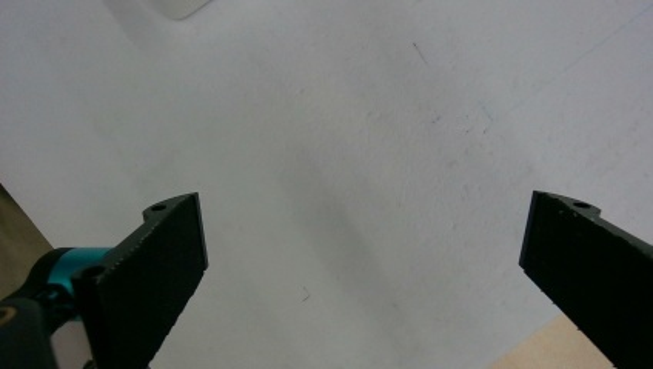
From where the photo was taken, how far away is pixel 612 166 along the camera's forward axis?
20.0 centimetres

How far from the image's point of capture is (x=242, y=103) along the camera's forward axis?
0.190 m

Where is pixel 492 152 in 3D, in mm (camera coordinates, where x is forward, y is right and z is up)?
(197, 98, 18)

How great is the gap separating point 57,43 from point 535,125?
0.276 m

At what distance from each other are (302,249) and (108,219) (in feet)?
0.367

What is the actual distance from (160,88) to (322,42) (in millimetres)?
95

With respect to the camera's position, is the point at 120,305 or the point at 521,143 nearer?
the point at 120,305

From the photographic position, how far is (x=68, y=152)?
18.7 centimetres

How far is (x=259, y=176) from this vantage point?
192 mm

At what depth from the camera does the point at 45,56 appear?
0.185 metres

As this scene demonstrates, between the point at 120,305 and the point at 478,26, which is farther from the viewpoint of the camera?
the point at 478,26

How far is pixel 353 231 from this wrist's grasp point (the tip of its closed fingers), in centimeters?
8.6

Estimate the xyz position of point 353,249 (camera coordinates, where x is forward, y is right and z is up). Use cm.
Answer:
(19.6, 1.6, -3.8)

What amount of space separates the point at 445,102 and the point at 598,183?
0.106 meters

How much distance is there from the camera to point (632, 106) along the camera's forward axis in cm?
19.8

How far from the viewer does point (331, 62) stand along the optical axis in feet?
0.626

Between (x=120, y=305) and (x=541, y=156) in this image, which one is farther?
(x=541, y=156)

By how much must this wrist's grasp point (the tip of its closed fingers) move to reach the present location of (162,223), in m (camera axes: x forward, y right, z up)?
(-0.036, -0.046, -0.003)

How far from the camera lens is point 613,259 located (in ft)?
0.222

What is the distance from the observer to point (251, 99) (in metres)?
0.190

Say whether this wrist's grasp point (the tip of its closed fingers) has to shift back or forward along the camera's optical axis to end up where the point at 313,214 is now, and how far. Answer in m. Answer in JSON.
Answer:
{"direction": "forward", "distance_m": 0.081}

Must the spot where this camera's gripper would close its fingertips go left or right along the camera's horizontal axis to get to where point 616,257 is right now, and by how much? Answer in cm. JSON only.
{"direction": "right", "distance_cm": 5.0}

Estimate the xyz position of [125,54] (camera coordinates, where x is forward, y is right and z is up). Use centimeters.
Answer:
(18.6, -11.2, 7.3)

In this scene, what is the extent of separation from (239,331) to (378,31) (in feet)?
0.628

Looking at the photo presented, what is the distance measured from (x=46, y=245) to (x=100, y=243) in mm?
31
